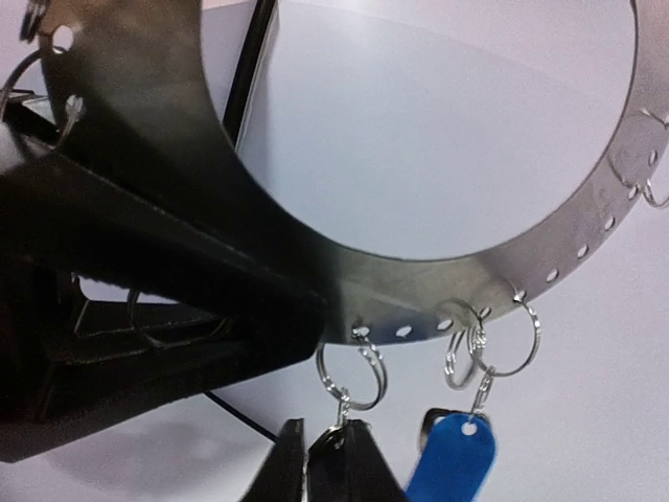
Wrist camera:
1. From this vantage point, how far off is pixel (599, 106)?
The distance between the lens and pixel (599, 106) is 38.4 centimeters.
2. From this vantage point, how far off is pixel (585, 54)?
The distance between the lens and pixel (585, 54) is 38.6 centimeters.
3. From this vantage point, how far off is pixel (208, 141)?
The distance between the lens and pixel (208, 141) is 5.4 centimeters.
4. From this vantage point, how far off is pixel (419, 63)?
The distance between the lens and pixel (419, 63) is 53.8 centimeters.
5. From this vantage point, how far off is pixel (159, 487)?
The distance between the lens and pixel (159, 487) is 43.2 centimeters.
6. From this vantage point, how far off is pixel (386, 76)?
The distance between the lens and pixel (386, 76) is 57.4 centimeters.
